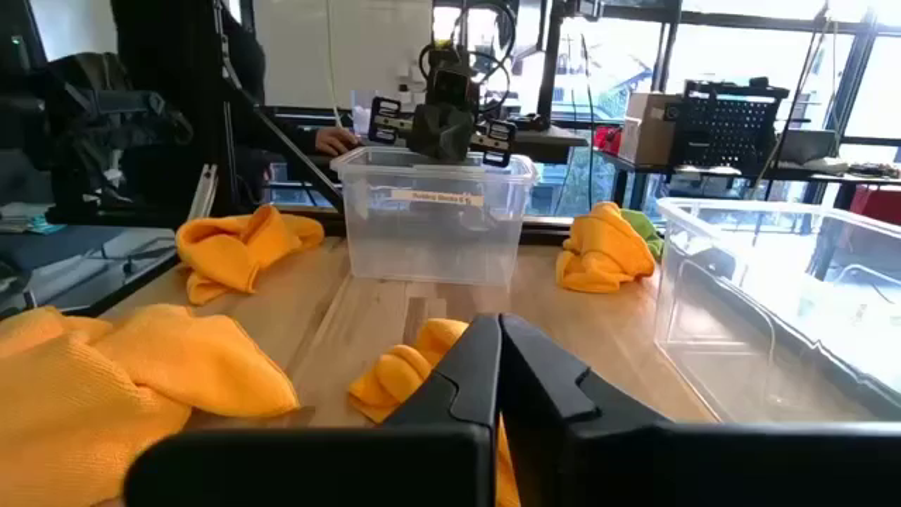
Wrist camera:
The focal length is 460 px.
Hey, how wide's the cloth at [606, 258]? In centimeters, please. Format: JSON
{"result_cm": 12.2}

Which has the larger depth value, the green towel at [637, 218] or the white label at [414, 196]? Format: JSON
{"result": "green towel"}

Depth to the cloth at [606, 258], please. In centimeters, please. Format: JSON
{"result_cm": 61.2}

